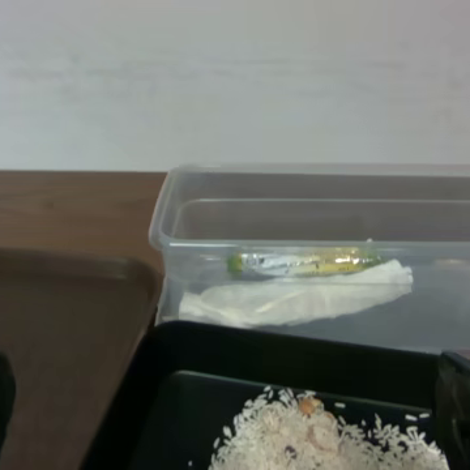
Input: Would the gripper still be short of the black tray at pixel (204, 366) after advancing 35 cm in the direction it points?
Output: No.
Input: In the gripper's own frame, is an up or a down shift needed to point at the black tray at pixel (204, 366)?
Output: Down.
